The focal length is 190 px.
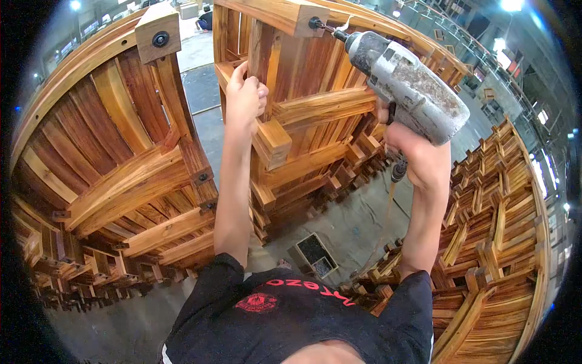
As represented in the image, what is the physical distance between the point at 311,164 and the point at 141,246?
2.444 feet

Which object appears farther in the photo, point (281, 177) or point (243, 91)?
point (281, 177)

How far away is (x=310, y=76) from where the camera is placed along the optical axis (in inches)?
15.91

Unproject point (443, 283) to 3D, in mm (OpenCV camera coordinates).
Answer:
(724, 525, 586)

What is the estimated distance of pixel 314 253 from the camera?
1.408 m

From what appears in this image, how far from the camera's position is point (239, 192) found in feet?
0.977

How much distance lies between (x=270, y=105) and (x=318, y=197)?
108.8cm

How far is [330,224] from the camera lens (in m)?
1.566

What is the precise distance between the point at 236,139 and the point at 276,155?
13.4 centimetres

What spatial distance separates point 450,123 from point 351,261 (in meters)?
1.522

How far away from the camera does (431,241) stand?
238 mm

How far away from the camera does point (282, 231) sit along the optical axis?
1405 millimetres

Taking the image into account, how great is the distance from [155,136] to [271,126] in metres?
0.250

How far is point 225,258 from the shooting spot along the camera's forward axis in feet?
1.060

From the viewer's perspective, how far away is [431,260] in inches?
10.22

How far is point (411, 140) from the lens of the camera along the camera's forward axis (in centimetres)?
14.7

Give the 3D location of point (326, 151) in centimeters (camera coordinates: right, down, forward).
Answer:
(13.1, -10.9, 79.5)

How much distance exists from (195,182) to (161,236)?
37.0cm

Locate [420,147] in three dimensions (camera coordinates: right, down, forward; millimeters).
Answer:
(113, -27, 142)
